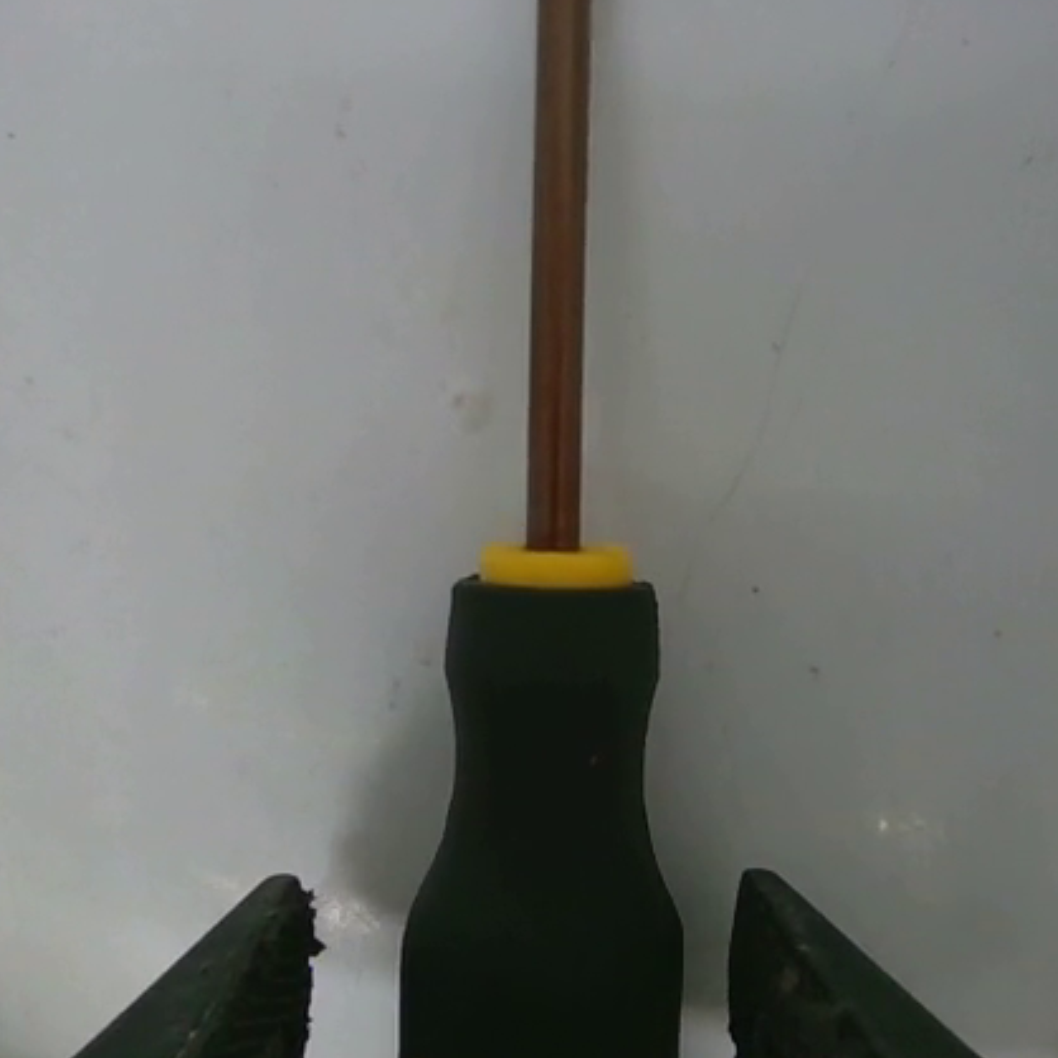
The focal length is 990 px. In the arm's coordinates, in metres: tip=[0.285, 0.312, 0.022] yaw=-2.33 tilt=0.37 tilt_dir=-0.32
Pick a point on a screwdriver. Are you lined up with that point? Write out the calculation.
Screwdriver: at (542, 798)
Where the gripper would land: (521, 930)
Offset right in the picture ≈ 0.003 m
Offset up in the picture ≈ 0.017 m
Picture right, in the arm's axes = (cos(yaw), sin(yaw)) = (cos(-2.33), sin(-2.33)) = (-0.688, -0.725)
Picture up, in the arm's axes = (-sin(yaw), cos(yaw)) = (0.725, -0.688)
Move = offset right · picture right + offset up · picture up = 0.003 · (-0.688, -0.725) + 0.017 · (0.725, -0.688) = (0.010, -0.014) m
Target = tip + move = (0.285, 0.312) + (0.010, -0.014) = (0.295, 0.298) m
Length of the move = √(0.010² + (-0.014)²) = 0.017 m
Lined up (within 0.02 m)? 0.017 < 0.02, so yes
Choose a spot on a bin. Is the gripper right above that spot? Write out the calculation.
Bin: at (64, 466)
Where the gripper would land: (521, 930)
Offset right in the picture ≈ -0.051 m
Offset up in the picture ≈ 0.044 m
Picture right, in the arm's axes = (cos(yaw), sin(yaw)) = (cos(-2.33), sin(-2.33)) = (-0.688, -0.725)
Picture up, in the arm's axes = (-sin(yaw), cos(yaw)) = (0.725, -0.688)
Move = offset right · picture right + offset up · picture up = -0.051 · (-0.688, -0.725) + 0.044 · (0.725, -0.688) = (0.067, 0.007) m
Target = tip + move = (0.285, 0.312) + (0.067, 0.007) = (0.352, 0.319) m
Length of the move = √(0.067² + 0.007²) = 0.067 m
Lined up (within 0.02 m)? 0.067 ≥ 0.02, so no
